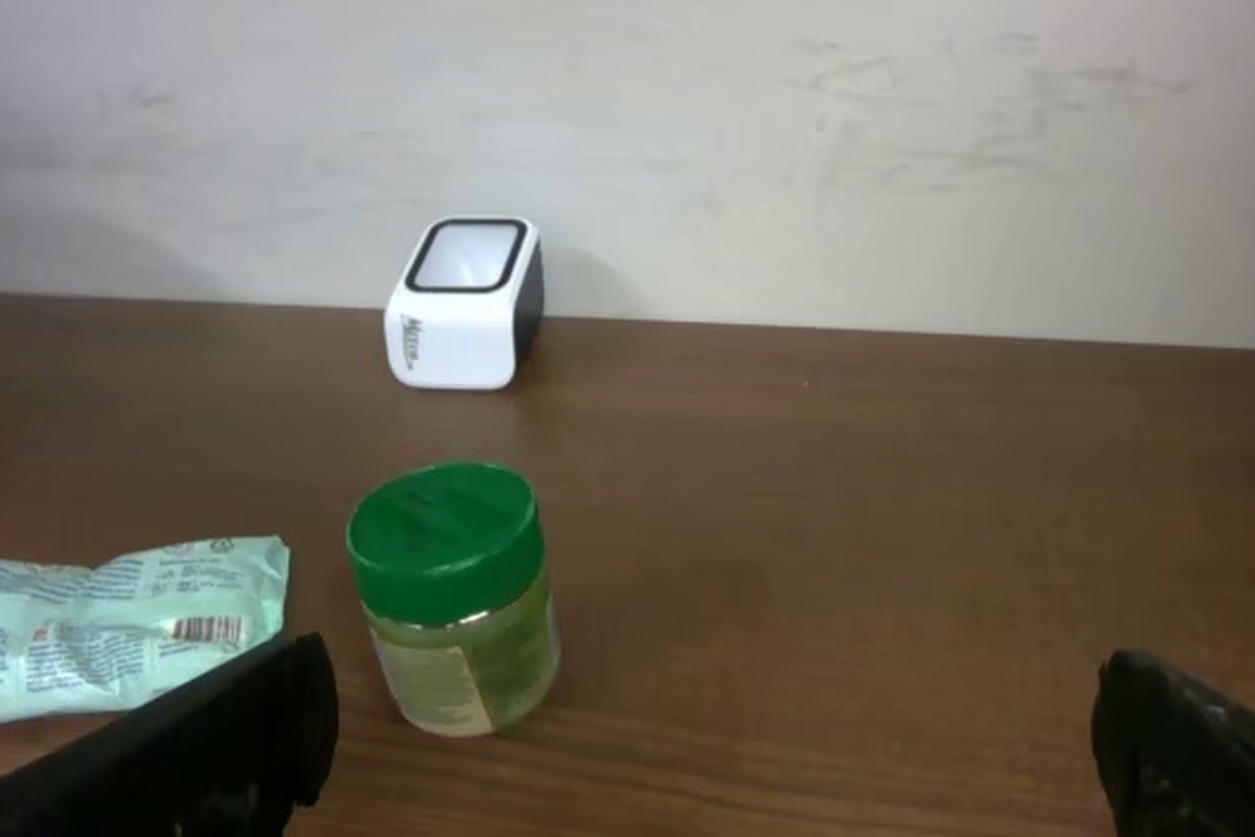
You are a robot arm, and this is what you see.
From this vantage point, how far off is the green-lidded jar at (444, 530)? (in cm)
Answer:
Approximately 26.4 centimetres.
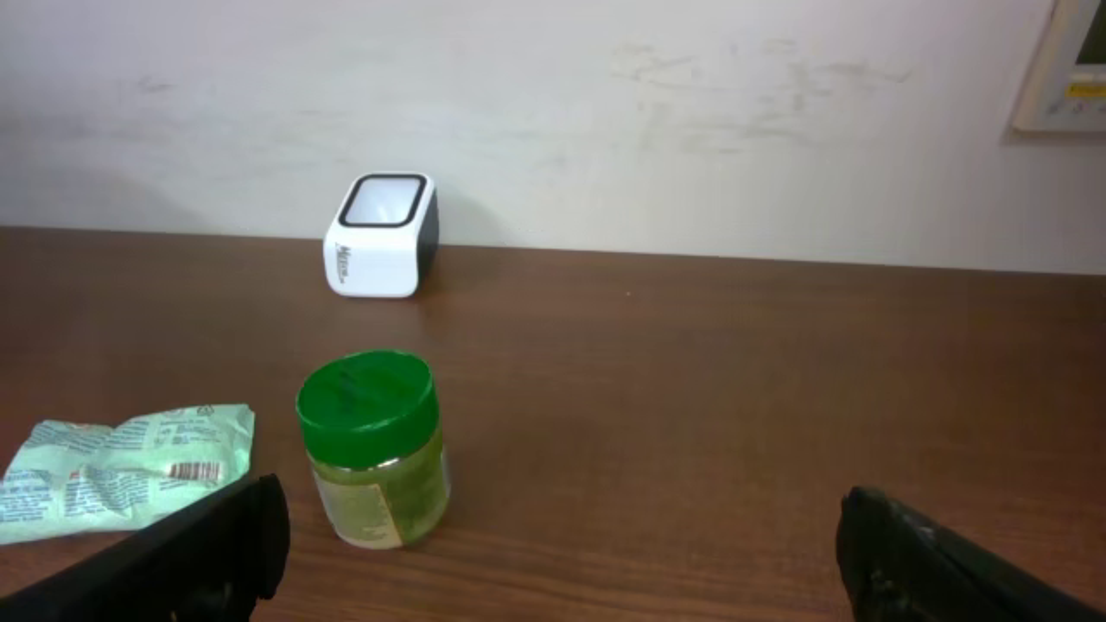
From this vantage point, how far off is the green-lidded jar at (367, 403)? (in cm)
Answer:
Approximately 26.1 centimetres.
